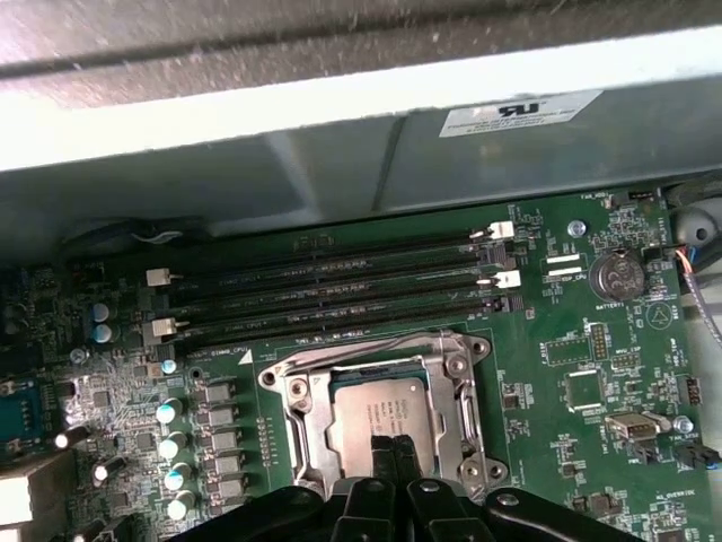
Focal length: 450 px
how far apart the spot at x=608, y=228 and the locking lever at x=350, y=344
(Unit: centimeters)
13.0 cm.

How far from the camera would you say the spot at x=199, y=318 is? (Unit: centimeters)
19.5 cm.

Which one is farther, camera-wise: the spot at x=210, y=162 or the cpu cover at x=296, y=420?
The cpu cover at x=296, y=420.

